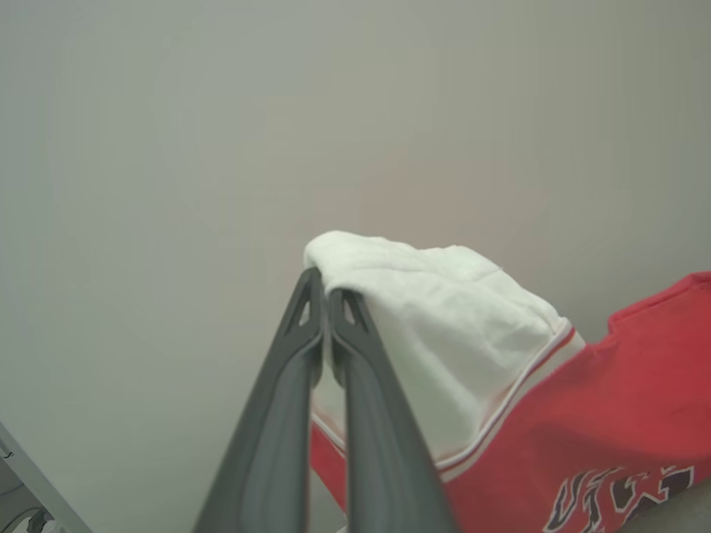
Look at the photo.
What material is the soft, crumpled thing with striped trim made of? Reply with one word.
Fabric
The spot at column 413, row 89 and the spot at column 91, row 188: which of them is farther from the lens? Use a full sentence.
Checking the spot at column 413, row 89 against the spot at column 91, row 188, the farther from the camera turns out to be the spot at column 413, row 89.
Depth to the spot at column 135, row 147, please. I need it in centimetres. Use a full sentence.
Measured from the camera, the spot at column 135, row 147 is 28.7 cm away.
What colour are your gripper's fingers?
Your gripper's fingers are dark grey.
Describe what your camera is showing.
Your grey gripper is pinching the white part of a red and white piece of fabric with dark lettering, against a plain pale surface.
